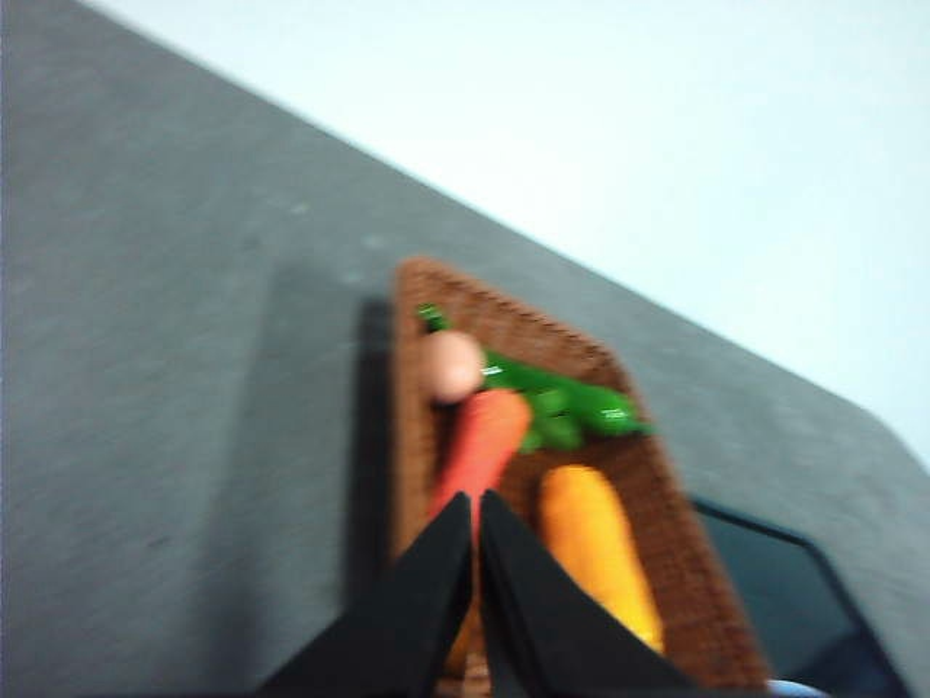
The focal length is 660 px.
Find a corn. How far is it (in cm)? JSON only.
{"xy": [599, 553], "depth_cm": 33.0}
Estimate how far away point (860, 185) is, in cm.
84.4
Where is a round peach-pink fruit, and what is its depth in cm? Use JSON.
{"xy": [454, 365], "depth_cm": 39.8}
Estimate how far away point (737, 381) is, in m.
0.849
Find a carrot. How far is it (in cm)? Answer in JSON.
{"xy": [480, 438], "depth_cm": 36.0}
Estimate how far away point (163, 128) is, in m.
0.516
